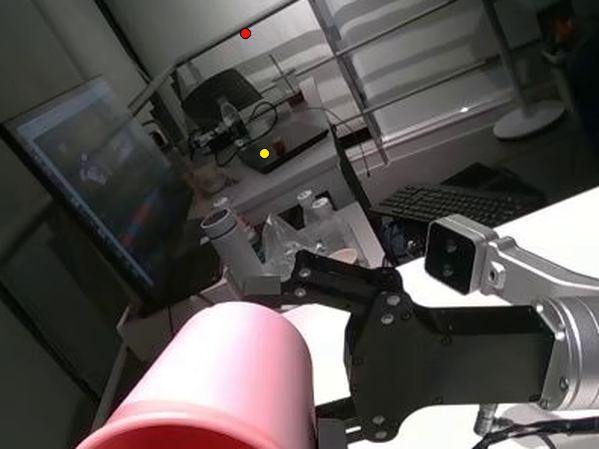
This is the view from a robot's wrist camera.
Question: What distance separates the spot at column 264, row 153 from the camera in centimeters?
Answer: 179

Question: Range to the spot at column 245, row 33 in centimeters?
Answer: 323

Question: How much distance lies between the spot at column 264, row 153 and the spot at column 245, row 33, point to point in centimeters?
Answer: 165

